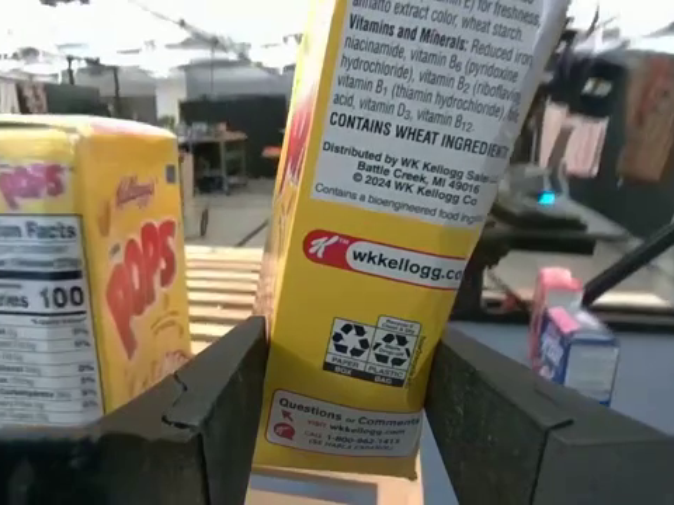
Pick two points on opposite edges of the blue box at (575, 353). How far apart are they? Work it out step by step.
Physical size ≈ 7.0 cm
Endpoints: (540, 347), (619, 361)
Size in the image = sqrt((619 - 540)^2 + (361 - 347)^2) = 80 px
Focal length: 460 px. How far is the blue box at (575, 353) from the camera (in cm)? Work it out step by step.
Distance = focal length * physical size / size in the image = 460 * 7.0 / 80 = 40.2 cm
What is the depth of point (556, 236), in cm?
102.3
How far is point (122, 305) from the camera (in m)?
0.133
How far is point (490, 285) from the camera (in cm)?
76.2
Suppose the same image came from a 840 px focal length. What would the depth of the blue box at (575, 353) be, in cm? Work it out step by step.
Distance = focal length * physical size / size in the image = 840 * 7.0 / 80 = 73.5 cm
